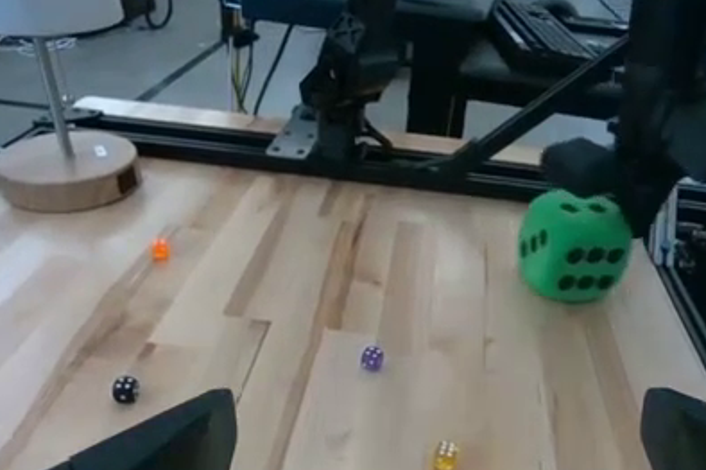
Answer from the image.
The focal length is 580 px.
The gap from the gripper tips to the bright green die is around 42.3 cm.
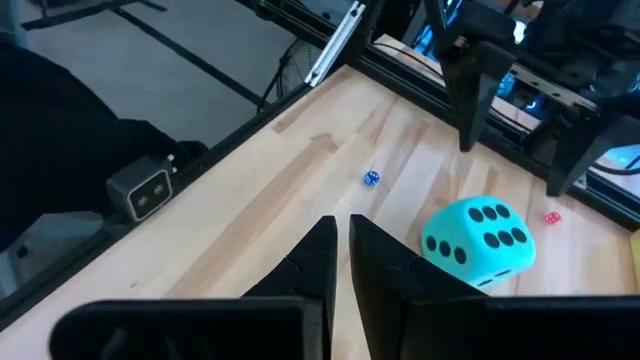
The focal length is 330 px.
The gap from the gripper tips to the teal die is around 24.7 cm.
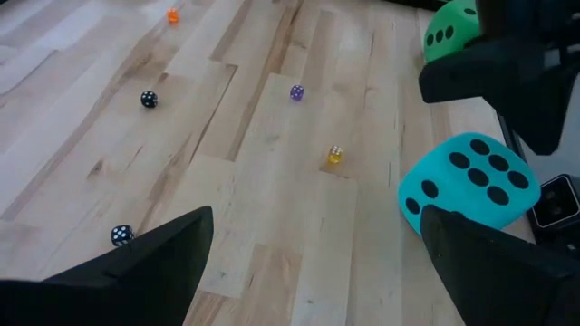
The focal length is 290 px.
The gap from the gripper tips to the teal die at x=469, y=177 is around 17.7 cm.
